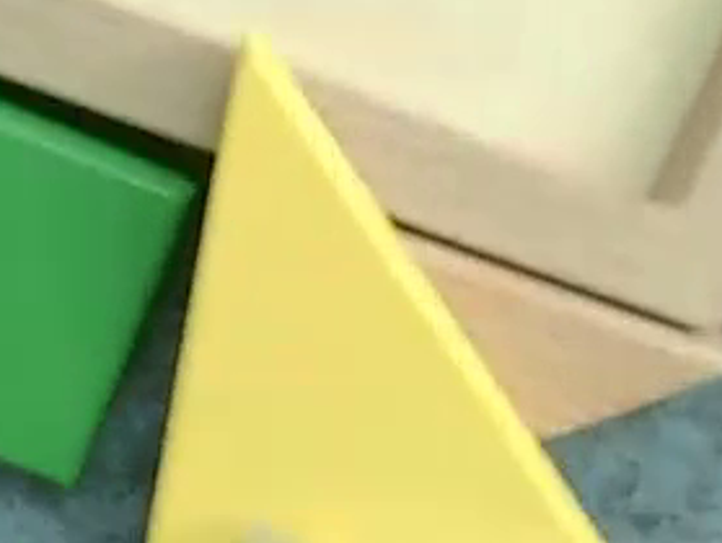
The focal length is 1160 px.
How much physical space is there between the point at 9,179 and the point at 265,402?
0.105 feet

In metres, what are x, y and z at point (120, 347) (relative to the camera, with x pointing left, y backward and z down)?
(0.024, -0.113, 0.007)

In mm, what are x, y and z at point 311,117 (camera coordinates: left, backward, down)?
(4, -102, -13)

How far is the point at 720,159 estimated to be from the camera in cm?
11.4

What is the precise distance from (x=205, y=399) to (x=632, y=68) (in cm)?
5.1

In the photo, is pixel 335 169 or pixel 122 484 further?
pixel 122 484

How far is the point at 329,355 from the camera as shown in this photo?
10.3 centimetres

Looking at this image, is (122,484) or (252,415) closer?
(252,415)

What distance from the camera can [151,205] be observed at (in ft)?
0.361

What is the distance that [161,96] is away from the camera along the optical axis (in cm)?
10.9

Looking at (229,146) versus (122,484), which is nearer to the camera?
(229,146)

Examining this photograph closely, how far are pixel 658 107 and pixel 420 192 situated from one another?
0.081ft

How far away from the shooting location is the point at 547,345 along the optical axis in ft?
0.384

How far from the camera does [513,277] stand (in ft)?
0.379

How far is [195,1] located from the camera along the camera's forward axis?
0.369ft

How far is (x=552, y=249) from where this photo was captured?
0.115m

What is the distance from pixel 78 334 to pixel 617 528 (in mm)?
63

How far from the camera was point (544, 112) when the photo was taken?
11.8cm

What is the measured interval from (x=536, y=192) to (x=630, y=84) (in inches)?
0.56

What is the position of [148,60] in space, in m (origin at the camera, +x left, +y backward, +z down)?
(0.019, -0.108, -0.019)
